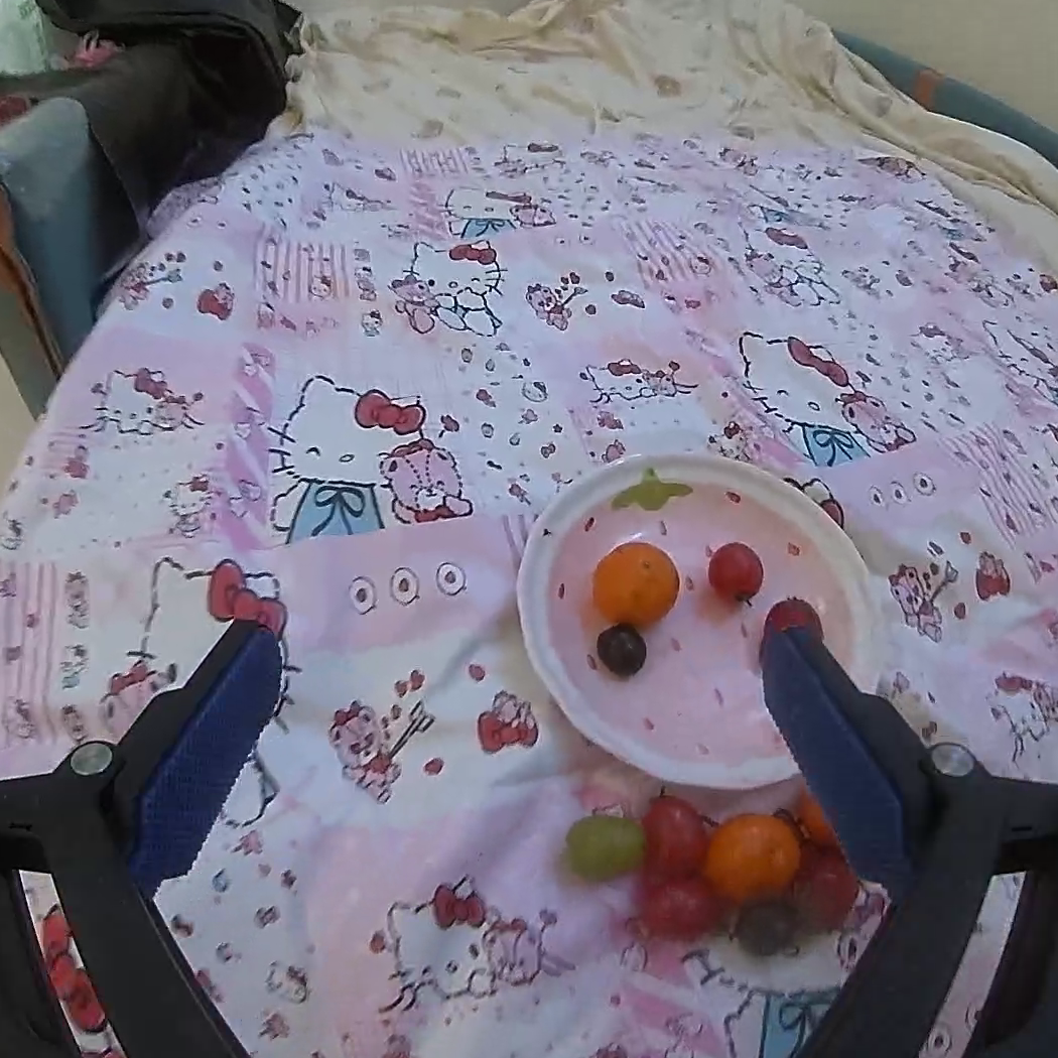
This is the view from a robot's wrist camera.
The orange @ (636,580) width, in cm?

About 4.3 cm, judging by the image.

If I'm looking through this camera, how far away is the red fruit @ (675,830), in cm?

Roughly 21.6 cm from the viewpoint.

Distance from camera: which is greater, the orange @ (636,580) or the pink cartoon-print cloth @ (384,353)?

I think the pink cartoon-print cloth.

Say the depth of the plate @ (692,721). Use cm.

The depth is 27.2 cm.

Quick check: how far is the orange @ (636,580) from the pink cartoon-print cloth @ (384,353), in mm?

Just about 239 mm.

